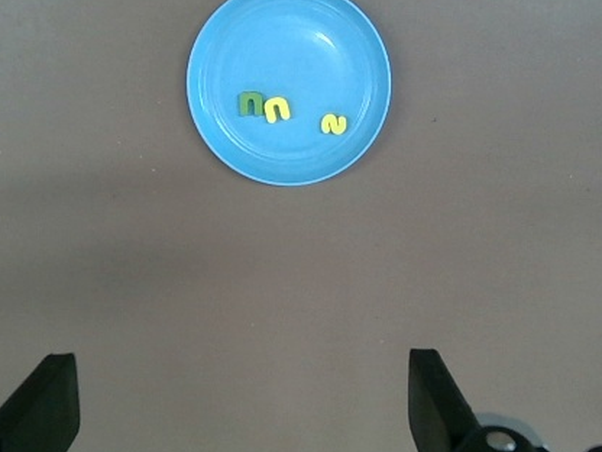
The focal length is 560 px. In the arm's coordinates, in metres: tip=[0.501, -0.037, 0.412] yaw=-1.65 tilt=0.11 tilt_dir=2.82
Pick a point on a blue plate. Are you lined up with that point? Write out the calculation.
Blue plate: at (293, 41)
Spot straight below the gripper: (283, 134)
Gap right in the picture ~ 0.011 m
Gap up in the picture ~ 0.092 m
Picture right, in the arm's axes = (cos(yaw), sin(yaw)) = (cos(-1.65), sin(-1.65)) = (-0.079, -0.997)
Picture up, in the arm's axes = (-sin(yaw), cos(yaw)) = (0.997, -0.079)
Move = gap right * picture right + gap up * picture up = 0.011 * (-0.079, -0.997) + 0.092 * (0.997, -0.079) = (0.091, -0.018) m
Target = tip + move = (0.501, -0.037) + (0.091, -0.018) = (0.592, -0.055) m
Length of the move = sqrt(0.091**2 + (-0.018)**2) = 0.093 m
Lined up (within 0.02 m)? 0.093 >= 0.02, so no
